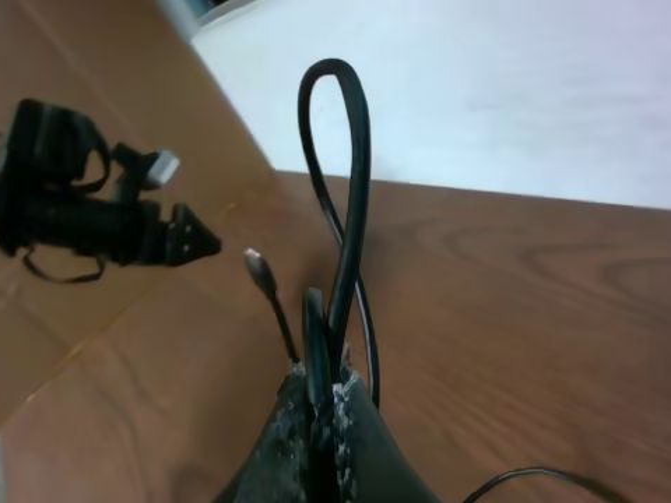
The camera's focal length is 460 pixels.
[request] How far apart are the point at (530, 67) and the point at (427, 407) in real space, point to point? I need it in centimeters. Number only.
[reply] 38.2
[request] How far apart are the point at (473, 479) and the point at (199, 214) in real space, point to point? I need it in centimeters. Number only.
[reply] 82.5
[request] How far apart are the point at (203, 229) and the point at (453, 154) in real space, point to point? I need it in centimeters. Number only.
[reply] 38.5
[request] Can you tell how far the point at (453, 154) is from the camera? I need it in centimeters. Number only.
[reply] 67.6
